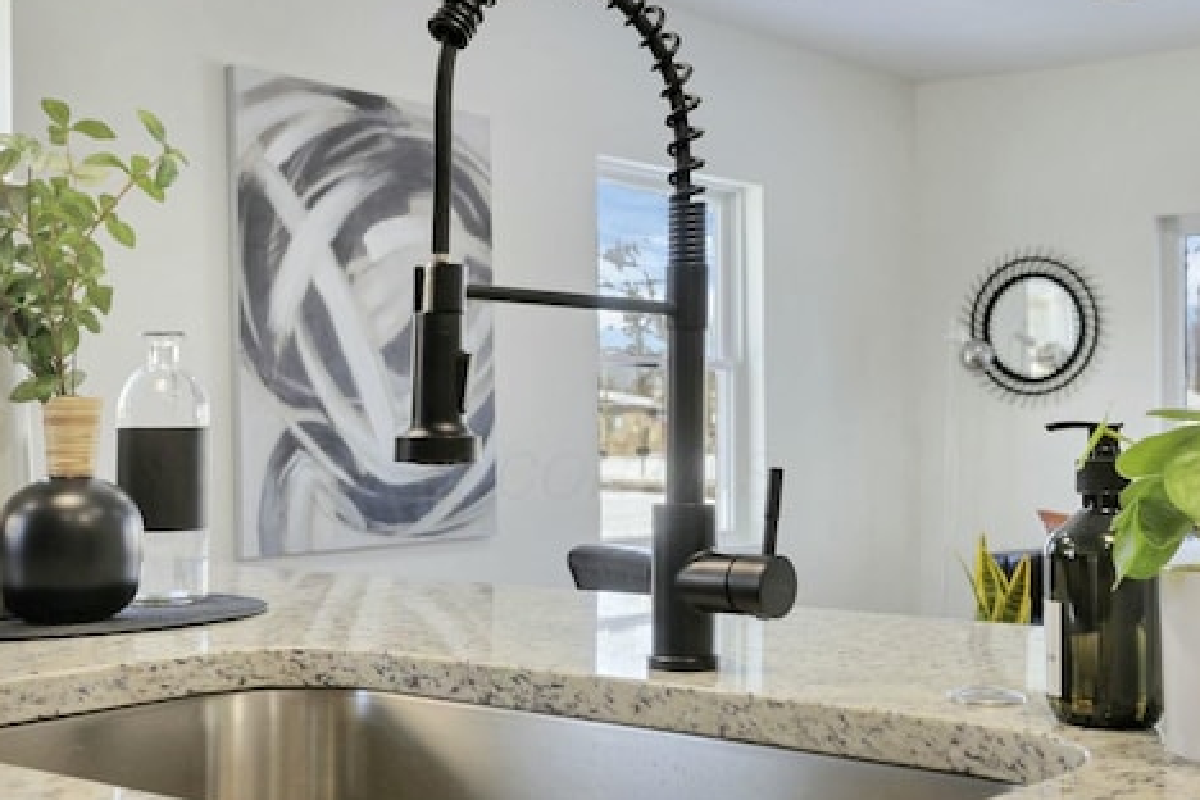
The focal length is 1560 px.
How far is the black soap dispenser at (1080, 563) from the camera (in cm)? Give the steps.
Endpoints: (1101, 424), (1100, 729)
Physical span ≈ 19.2 cm
Apparent span = sqrt((1101 - 1100)^2 + (729 - 424)^2) = 305 px
Distance from the camera = focal length * physical span / apparent span = 1560 * 19.2 / 305 = 98.2 cm
